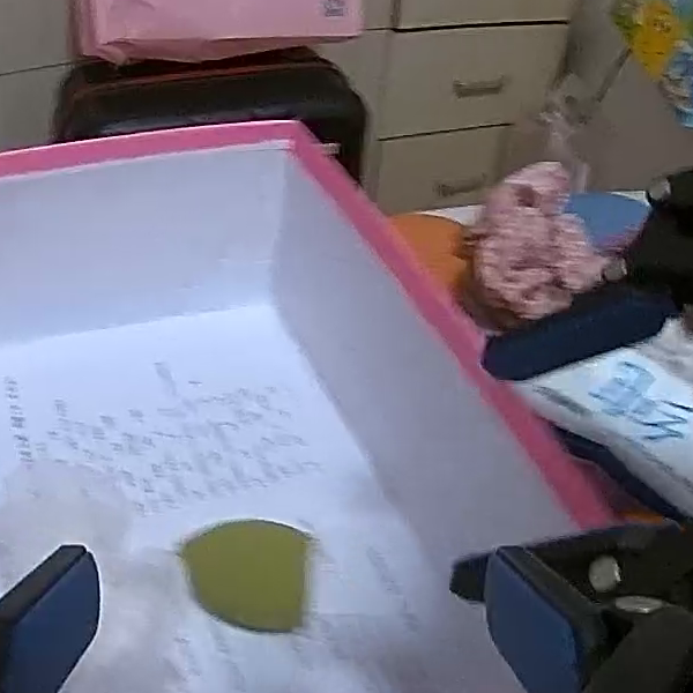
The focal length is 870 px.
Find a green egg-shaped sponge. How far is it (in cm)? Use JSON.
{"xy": [247, 573], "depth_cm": 30.9}
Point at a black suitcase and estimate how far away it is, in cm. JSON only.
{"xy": [210, 94], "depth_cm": 93.4}
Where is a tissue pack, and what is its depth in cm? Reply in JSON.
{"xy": [642, 411], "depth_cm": 34.5}
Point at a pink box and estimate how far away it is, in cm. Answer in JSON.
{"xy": [66, 157], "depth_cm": 36.1}
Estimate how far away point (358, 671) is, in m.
0.30
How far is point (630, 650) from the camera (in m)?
0.09
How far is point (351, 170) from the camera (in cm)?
101.6
